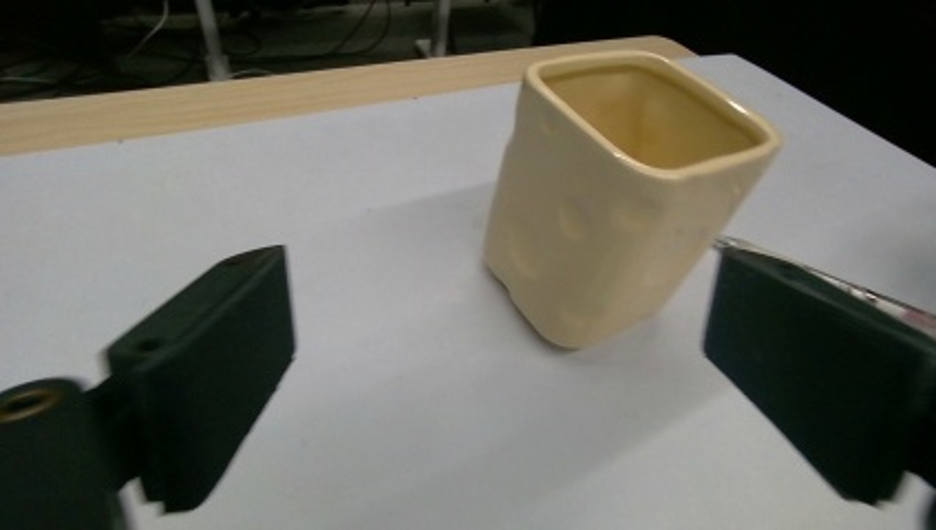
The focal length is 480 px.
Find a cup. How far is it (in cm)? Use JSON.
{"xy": [661, 184], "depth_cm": 15.5}
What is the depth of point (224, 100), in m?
0.355
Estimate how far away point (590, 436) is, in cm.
20.7
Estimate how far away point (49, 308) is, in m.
0.214
